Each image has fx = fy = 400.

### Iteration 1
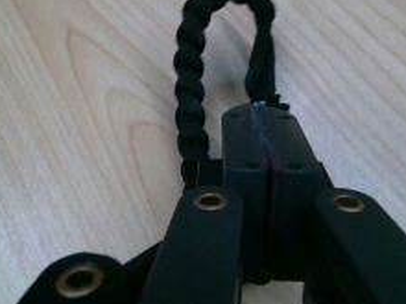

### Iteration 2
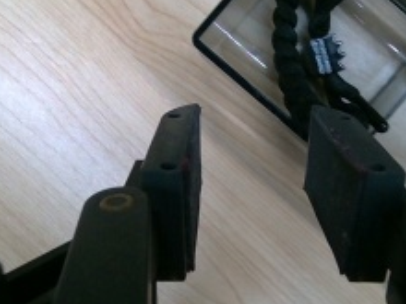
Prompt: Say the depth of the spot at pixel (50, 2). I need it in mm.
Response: 154 millimeters

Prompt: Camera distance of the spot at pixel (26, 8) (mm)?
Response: 155 millimeters

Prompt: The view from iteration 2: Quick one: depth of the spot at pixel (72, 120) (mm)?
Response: 158 millimeters

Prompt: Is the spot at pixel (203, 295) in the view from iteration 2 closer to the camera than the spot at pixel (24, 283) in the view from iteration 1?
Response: no

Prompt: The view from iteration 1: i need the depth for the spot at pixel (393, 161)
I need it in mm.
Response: 113 millimeters

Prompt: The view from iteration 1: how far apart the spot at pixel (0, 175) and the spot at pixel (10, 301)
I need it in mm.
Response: 35 millimeters

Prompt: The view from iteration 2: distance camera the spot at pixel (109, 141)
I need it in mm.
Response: 158 millimeters

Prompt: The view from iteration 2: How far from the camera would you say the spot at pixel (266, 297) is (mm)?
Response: 162 millimeters

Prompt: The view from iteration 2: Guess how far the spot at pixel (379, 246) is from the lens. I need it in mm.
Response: 76 millimeters

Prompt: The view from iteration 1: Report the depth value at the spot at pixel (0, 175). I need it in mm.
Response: 119 millimeters

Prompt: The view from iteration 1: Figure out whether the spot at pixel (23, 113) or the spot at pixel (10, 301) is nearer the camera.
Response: the spot at pixel (10, 301)

